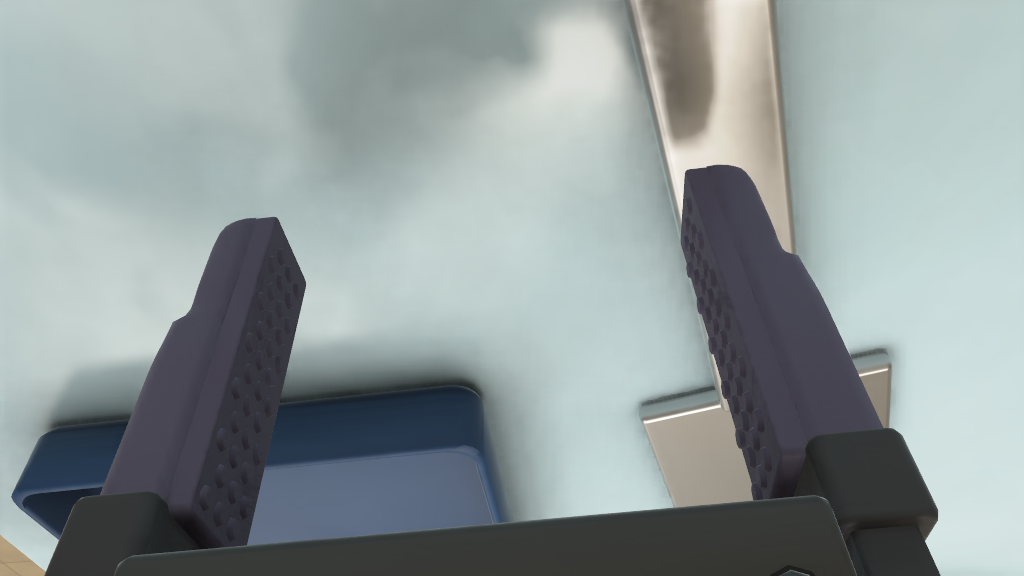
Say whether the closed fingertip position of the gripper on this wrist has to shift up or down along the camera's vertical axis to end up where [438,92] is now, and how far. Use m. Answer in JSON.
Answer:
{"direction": "up", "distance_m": 0.027}

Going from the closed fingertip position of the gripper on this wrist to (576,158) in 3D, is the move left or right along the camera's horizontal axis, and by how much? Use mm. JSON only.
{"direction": "right", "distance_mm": 18}

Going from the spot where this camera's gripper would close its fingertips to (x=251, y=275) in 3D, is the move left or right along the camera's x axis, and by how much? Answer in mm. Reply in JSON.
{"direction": "left", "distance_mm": 36}

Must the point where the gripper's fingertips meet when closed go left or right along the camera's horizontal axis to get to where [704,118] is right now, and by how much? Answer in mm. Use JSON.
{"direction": "right", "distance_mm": 40}

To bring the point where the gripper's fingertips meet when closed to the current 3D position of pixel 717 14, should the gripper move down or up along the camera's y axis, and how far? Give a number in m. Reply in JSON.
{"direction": "up", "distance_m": 0.035}

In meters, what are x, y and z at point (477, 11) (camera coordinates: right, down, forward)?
(-0.006, -0.049, 0.129)

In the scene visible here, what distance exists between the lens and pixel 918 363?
0.21 m

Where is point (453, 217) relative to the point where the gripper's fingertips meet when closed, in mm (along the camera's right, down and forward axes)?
(-8, -5, 33)

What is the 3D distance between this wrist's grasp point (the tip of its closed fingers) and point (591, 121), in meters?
0.04

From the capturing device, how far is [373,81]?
0.14 meters

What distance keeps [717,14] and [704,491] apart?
16.8 cm

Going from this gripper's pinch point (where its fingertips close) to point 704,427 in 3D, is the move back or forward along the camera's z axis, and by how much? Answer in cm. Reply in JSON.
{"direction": "forward", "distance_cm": 8.5}

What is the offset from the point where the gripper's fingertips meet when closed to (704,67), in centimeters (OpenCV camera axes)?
(3.8, -2.8, -0.2)

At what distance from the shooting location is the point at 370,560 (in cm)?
6.9

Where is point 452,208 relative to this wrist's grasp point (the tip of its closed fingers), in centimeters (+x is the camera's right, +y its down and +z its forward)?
(-0.8, -0.7, 3.1)

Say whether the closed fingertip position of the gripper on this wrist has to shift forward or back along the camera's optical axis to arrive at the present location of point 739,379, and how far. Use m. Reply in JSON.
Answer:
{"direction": "back", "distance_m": 0.031}

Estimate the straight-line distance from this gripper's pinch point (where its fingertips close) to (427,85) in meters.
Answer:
0.03

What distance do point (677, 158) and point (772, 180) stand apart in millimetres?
21

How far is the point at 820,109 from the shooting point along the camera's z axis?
0.15 metres
